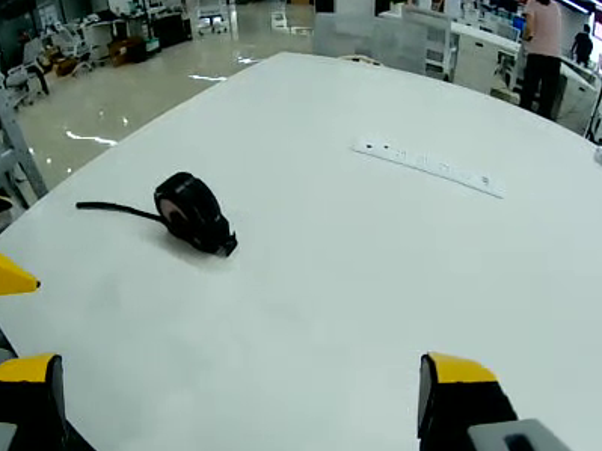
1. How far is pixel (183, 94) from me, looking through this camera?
284.8 cm, roughly.
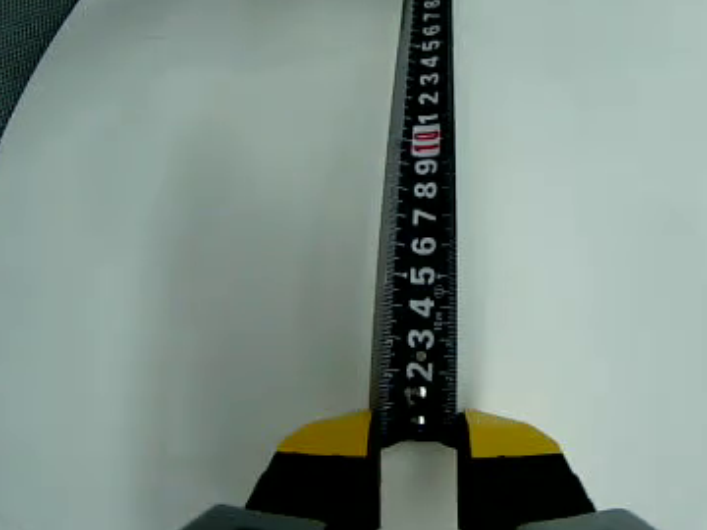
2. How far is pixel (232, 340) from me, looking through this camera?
14.6 cm, roughly.
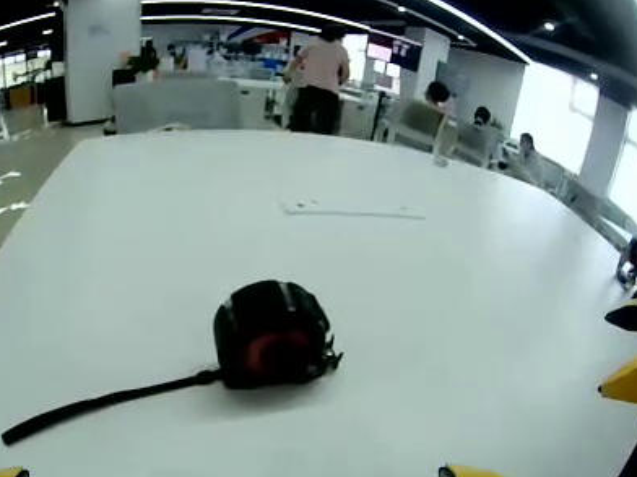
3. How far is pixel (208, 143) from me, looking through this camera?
86.6 cm, roughly.
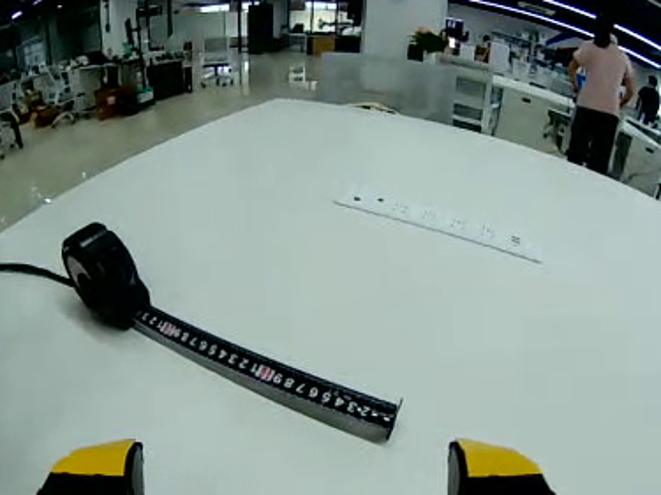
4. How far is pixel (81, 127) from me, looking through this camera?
376.1 cm, roughly.
